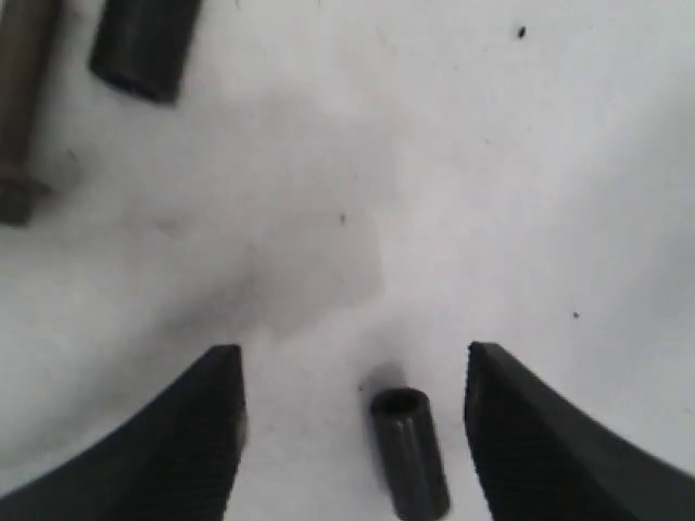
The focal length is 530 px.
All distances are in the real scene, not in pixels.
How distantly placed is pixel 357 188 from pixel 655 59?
161mm

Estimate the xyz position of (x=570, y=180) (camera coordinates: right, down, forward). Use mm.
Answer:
(87, -22, 212)

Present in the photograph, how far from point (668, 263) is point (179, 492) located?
25.1 cm

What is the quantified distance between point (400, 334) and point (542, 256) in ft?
0.234

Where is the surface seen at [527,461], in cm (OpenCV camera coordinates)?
(2.8, 3.5, 8.5)

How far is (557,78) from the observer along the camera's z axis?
20.1 centimetres

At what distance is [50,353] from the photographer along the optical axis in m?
0.122

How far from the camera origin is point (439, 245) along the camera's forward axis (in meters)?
0.179

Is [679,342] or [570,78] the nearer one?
[570,78]

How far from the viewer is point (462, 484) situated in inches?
7.67

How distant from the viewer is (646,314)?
25.0 cm

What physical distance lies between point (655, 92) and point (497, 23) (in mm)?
101

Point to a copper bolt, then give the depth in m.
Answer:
(22, 109), 0.103 m

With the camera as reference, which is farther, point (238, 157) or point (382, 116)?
point (382, 116)

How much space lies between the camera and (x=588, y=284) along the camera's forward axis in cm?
22.4

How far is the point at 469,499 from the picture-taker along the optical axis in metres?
0.197

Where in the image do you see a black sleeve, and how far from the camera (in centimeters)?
(412, 452), 15.2 centimeters

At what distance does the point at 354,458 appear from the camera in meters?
0.169

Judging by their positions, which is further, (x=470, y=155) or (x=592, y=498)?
(x=470, y=155)
